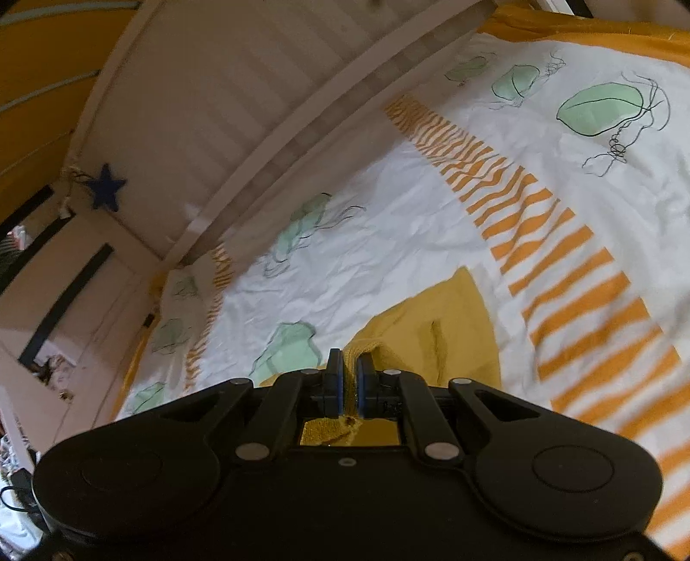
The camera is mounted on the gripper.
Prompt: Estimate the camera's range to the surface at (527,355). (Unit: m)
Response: 0.210 m

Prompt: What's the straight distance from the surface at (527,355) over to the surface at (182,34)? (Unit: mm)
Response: 1268 mm

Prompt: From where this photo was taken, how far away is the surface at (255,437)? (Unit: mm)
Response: 60 mm

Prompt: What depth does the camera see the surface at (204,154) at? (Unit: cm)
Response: 105.5 cm

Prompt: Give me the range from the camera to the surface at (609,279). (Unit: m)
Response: 0.181 m

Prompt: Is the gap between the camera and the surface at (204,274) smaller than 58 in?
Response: yes

